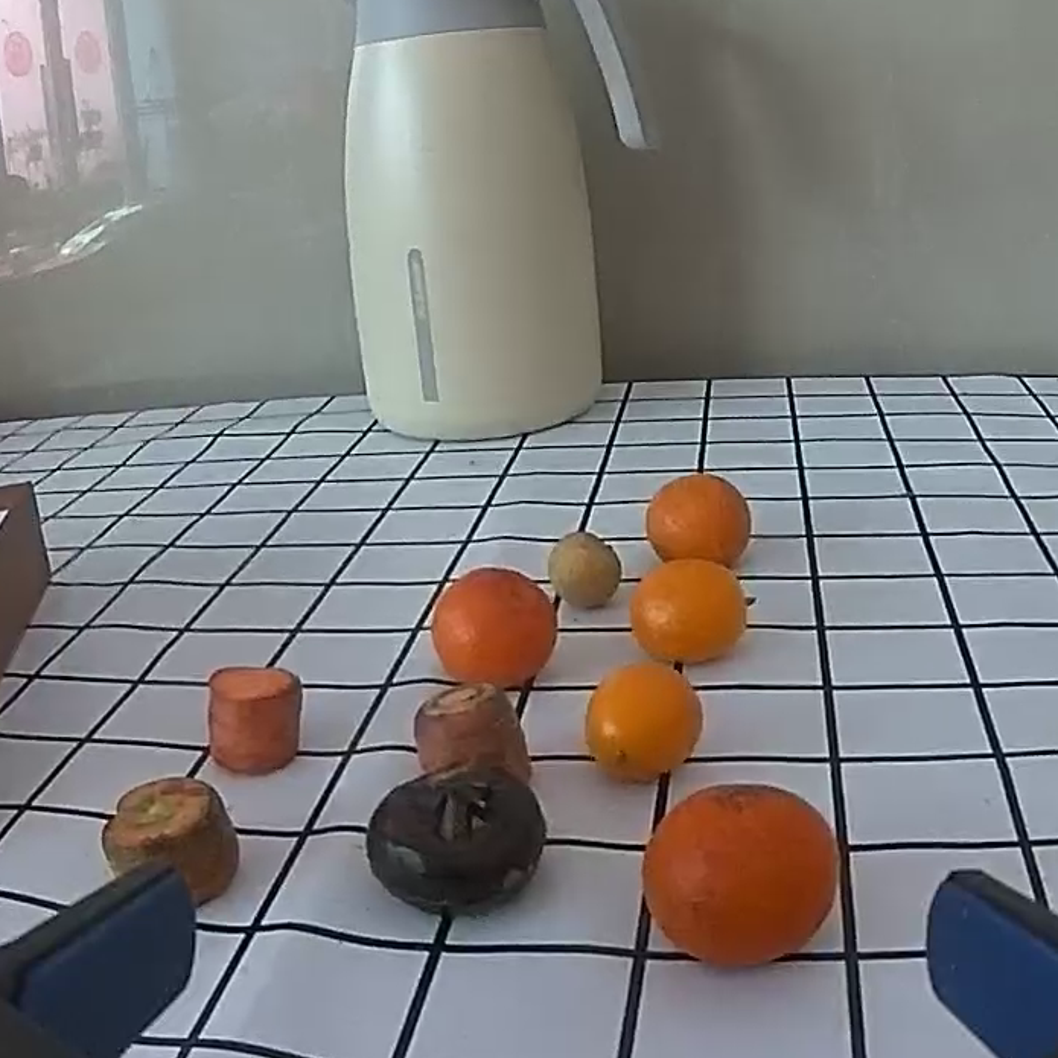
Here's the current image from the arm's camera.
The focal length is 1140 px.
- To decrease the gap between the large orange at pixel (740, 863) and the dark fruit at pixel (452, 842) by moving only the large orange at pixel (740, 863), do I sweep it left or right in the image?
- left
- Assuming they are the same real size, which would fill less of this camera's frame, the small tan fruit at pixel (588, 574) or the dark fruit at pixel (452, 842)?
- the small tan fruit
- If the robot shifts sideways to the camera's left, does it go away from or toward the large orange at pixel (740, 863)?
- away from
